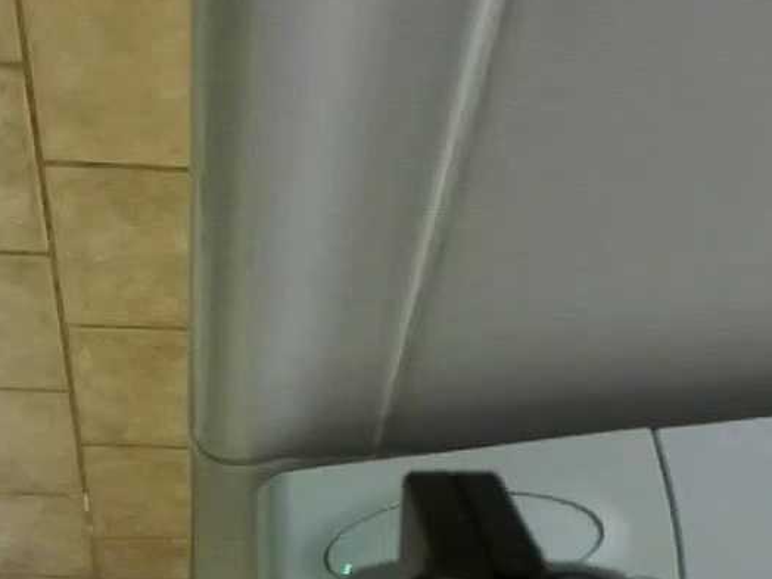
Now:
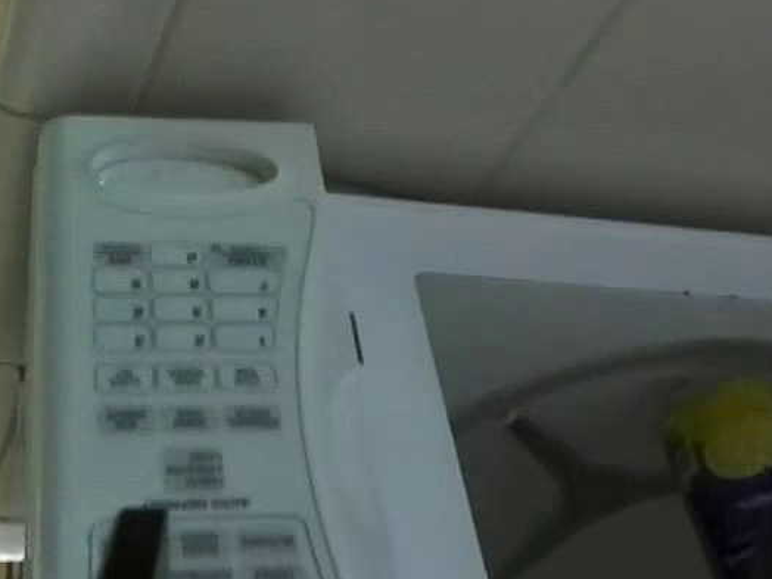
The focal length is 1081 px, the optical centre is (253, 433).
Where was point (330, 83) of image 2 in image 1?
[672, 358]
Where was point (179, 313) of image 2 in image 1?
out of view
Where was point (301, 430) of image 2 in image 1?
out of view
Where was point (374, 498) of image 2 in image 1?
out of view
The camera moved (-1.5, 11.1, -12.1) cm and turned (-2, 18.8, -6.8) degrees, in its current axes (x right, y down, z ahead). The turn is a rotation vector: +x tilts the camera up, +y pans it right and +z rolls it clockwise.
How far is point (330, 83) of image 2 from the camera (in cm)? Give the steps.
Match in image 1: (672, 358)
Lens distortion: small
Without the rotation = (672, 358) rotated by (2, -18.8, 6.8) degrees = (307, 353)
Shift in y = 353 - 83 = 270 px
Pixels from centre = 353 - 433 = -80 px
Depth = (focal length * move down - pixels from centre * move ahead) / shift = (1081 * 11.1 - (-80) * (-12.1)) / 270 = (11999.1 - 968) / 270 = 11031.1 / 270 = 40.9 cm
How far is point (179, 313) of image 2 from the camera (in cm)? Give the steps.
Match in image 1: out of view, so can't triangulate
Depth by eye ≈ 35.2 cm
